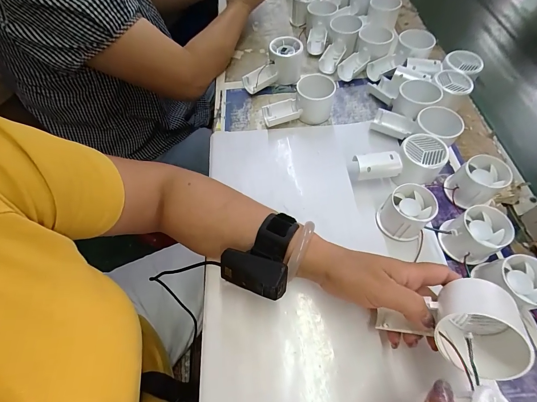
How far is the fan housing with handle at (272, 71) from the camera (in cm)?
48.5
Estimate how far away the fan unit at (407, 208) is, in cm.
34.1
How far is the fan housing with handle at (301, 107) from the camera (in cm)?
44.6
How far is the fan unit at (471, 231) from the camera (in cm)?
32.4
